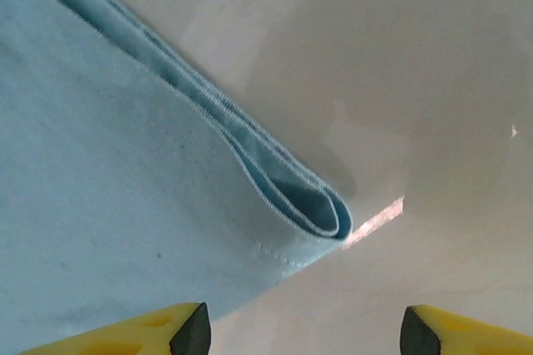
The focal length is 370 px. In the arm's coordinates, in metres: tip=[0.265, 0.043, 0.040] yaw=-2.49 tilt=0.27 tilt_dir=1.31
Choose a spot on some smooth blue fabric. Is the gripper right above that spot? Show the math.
Smooth blue fabric: at (148, 197)
Going straight down, the gripper lands at: (322, 254)
Gap right in the image ≈ -0.057 m
Gap up in the image ≈ 0.009 m
Image right, in the arm's axes = (cos(yaw), sin(yaw)) = (cos(-2.49), sin(-2.49)) = (-0.795, -0.606)
Image up, in the arm's axes = (-sin(yaw), cos(yaw)) = (0.606, -0.795)
Move = gap right · image right + gap up · image up = -0.057 · (-0.795, -0.606) + 0.009 · (0.606, -0.795) = (0.051, 0.027) m
Target = tip + move = (0.265, 0.043) + (0.051, 0.027) = (0.316, 0.070) m
Distance to move = √(0.051² + 0.027²) = 0.058 m
Lined up (within 0.02 m)? 0.058 ≥ 0.02, so no
